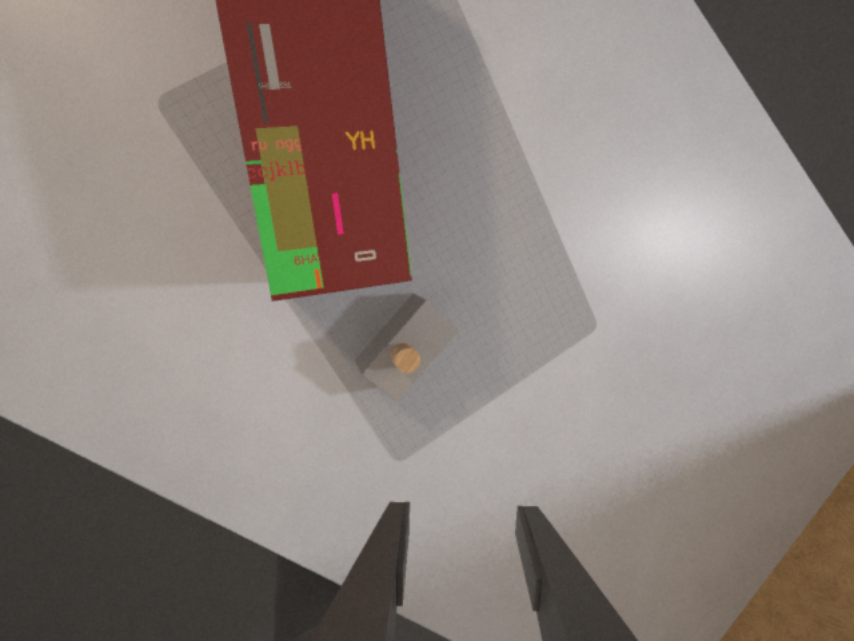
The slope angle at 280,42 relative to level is 0°.
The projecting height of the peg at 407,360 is 1.5 centimeters.
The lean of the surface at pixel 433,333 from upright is 90°.
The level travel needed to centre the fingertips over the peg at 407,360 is 2.2 centimeters.
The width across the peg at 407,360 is 1.7 centimeters.
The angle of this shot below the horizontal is 70°.
